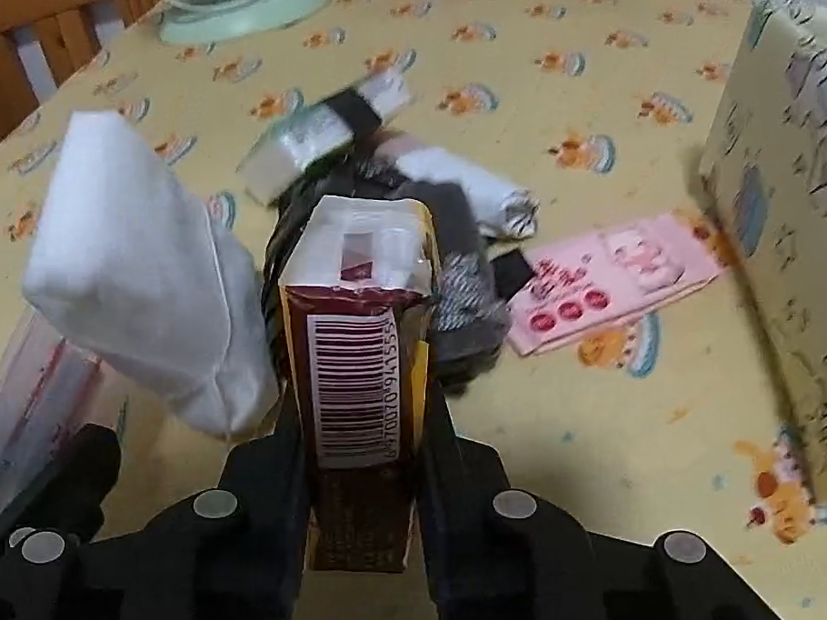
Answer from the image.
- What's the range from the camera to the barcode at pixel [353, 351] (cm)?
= 8.6
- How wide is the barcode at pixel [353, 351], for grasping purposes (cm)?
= 1.4
